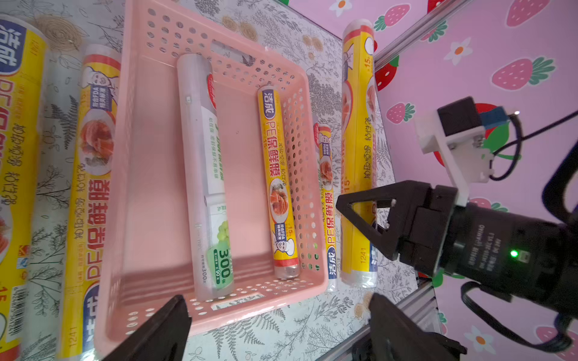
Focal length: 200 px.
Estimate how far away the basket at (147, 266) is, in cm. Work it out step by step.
Real size ~ 33.9 cm
Edges: (209, 330), (236, 34)
Size in the image = sqrt((236 - 209)**2 + (330 - 34)**2) = 297 px
Depth = focal length * real size / size in the image = 200 * 33.9 / 297 = 22.8 cm
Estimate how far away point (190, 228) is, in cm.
25.2
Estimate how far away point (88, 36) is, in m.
0.26
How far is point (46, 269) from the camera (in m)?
0.20
